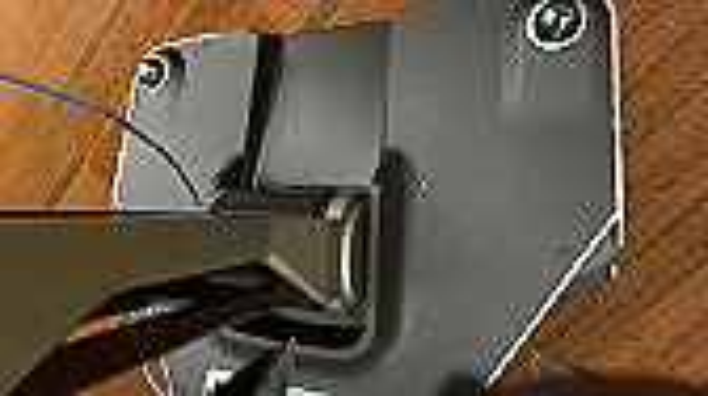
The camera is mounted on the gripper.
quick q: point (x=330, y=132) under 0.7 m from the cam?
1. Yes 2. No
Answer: 1
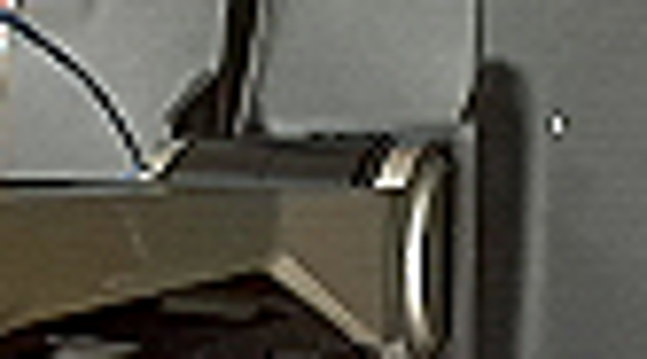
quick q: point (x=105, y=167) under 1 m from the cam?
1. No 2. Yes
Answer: 2
